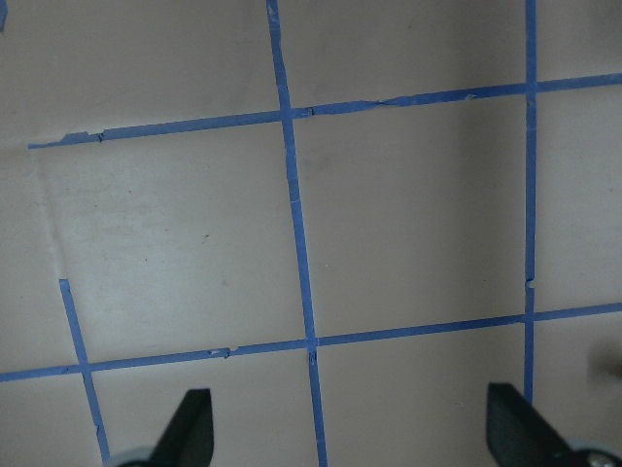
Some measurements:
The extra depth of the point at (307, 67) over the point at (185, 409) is two hundred ninety-four millimetres.
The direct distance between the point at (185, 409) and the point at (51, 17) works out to four hundred twenty millimetres.
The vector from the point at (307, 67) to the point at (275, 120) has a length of fifty-seven millimetres.
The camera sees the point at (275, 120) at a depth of four hundred thirty-four millimetres.
